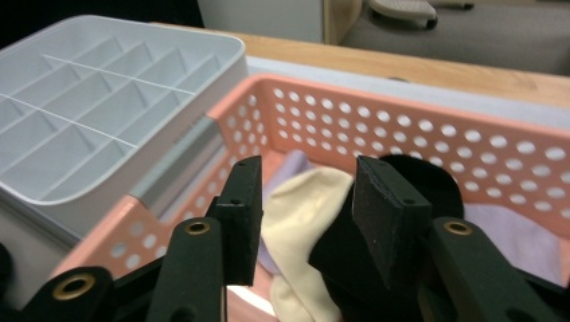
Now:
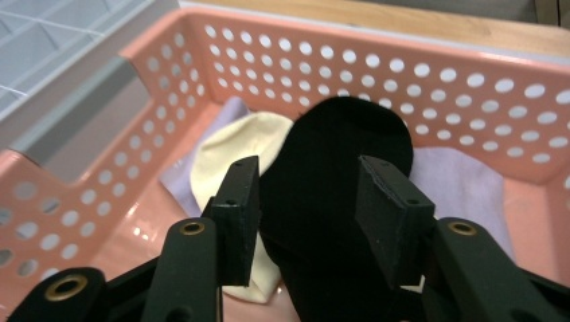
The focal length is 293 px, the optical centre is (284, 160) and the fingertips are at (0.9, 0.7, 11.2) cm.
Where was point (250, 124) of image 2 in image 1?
[314, 177]
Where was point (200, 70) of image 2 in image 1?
[265, 123]
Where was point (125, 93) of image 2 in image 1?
[209, 147]
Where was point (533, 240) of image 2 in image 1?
out of view
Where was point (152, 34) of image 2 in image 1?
[233, 97]
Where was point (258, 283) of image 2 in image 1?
out of view
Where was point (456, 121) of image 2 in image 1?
[506, 181]
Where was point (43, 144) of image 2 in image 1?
[152, 191]
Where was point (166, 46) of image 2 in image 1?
[242, 106]
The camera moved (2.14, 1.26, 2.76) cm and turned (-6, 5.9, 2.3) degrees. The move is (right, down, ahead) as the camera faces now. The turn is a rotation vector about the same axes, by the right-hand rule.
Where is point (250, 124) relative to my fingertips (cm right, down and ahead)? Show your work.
In image 1: (314, 177)
Lens distortion: small
With the camera's turn undone = (314, 177) rotated by (6, -5.9, -2.3) degrees = (284, 146)
Disparity in x = 284 − 250 = 34 px
Pixels from centre = 284 − 284 = 0 px
Depth = (focal length × move right − pixels from centre × move ahead) / disparity = (293 × 2.14 − 0 × 2.76) / 34 = (627.02 − 0) / 34 = 627.02 / 34 = 18.4 cm
Right of the camera = (x − centre x) × depth / focal length = (250 − 284) × 18.4 / 293 = -2.1 cm
Down from the camera = (y − centre y) × depth / focal length = (124 − 160) × 18.4 / 293 = -2.3 cm
From the fingertips = (right, down, depth) − fingertips = (-2.1, -2.3, 18.4) − (0.9, 0.7, 11.2) = (-3.0, -3.0, 7.2) cm
If I closed now, would that point be between the fingertips? no
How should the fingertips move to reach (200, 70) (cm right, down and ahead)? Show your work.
In image 1: (265, 123)
Lens distortion: small
With the camera's turn undone = (265, 123) rotated by (6, -5.9, -2.3) degrees = (232, 92)
Disparity in x = 232 − 200 = 32 px
Pixels from centre = 232 − 284 = -52 px
Depth = (focal length × move right − pixels from centre × move ahead) / disparity = (293 × 2.14 − (-52) × 2.76) / 32 = (627.02 − (-143.52)) / 32 = 770.54 / 32 = 24.1 cm
Right of the camera = (x − centre x) × depth / focal length = (200 − 284) × 24.1 / 293 = -6.9 cm
Down from the camera = (y − centre y) × depth / focal length = (70 − 160) × 24.1 / 293 = -7.4 cm
From the fingertips = (right, down, depth) − fingertips = (-6.9, -7.4, 24.1) − (0.9, 0.7, 11.2) = (-7.8, -8.1, 12.9) cm
If I closed now, would that point be between the fingertips? no
